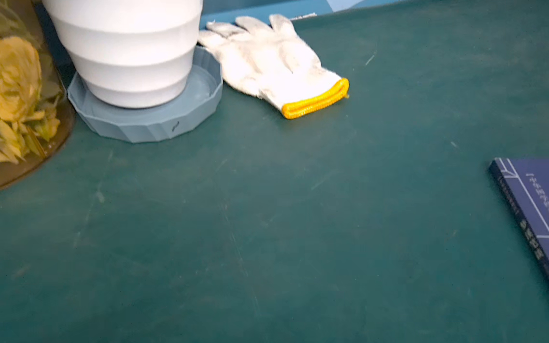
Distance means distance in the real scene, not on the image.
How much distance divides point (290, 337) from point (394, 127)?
0.181 m

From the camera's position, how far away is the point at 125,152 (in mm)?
237

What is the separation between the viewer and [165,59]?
0.744 feet

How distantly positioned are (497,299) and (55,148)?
0.297 metres

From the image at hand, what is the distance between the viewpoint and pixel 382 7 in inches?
16.83

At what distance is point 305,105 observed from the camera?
270 mm

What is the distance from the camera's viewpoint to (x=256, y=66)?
0.300 metres

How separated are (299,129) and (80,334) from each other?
193mm

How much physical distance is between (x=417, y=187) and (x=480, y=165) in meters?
0.058

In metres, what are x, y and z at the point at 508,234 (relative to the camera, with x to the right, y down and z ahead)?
(0.145, 0.037, 0.212)

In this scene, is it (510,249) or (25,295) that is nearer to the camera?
(25,295)

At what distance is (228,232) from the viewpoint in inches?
7.82

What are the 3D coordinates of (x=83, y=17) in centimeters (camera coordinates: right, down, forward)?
(-11.7, -8.8, 19.2)

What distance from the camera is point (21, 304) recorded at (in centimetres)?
16.3

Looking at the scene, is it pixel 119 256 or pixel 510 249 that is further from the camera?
pixel 510 249

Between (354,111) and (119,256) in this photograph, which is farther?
(354,111)

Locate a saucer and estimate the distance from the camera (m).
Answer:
(145, 125), 0.230 m

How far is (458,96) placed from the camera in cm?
30.7
